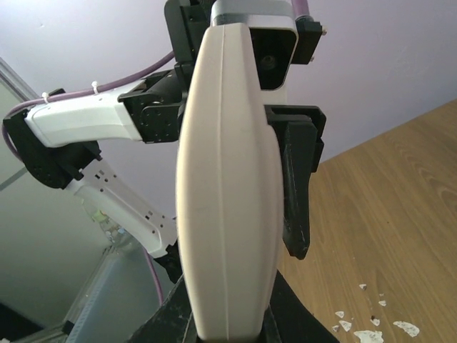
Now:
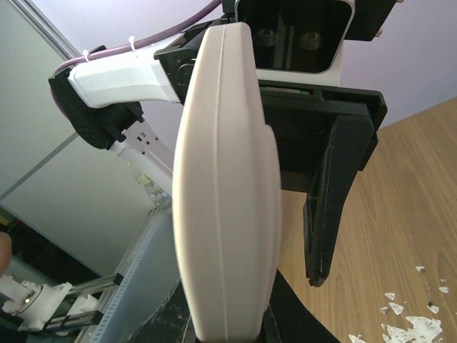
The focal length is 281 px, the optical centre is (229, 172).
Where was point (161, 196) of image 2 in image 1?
[118, 232]
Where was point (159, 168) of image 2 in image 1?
[117, 204]
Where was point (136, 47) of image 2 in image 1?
[98, 91]
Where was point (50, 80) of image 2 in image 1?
[5, 121]
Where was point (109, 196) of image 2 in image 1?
[59, 236]
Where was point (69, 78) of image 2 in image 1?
[26, 118]
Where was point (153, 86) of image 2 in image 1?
[115, 126]
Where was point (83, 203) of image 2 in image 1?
[27, 245]
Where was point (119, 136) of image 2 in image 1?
[76, 174]
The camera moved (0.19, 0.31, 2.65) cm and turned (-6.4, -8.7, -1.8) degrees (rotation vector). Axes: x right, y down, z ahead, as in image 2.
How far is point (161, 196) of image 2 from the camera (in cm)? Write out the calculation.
In image 1: (118, 232)
Lens distortion: small
Corrected for the turn = (118, 232) rotated by (6.4, 8.7, 1.8) degrees = (165, 195)
Disparity in x = 165 - 161 = 4 px, too small to triangulate
Estimated depth ~ 90.9 cm
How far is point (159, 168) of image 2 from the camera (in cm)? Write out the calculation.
In image 1: (117, 204)
Lens distortion: small
Corrected for the turn = (117, 204) rotated by (6.4, 8.7, 1.8) degrees = (164, 169)
Disparity in x = 164 - 159 = 5 px, too small to triangulate
Estimated depth ~ 44.8 cm
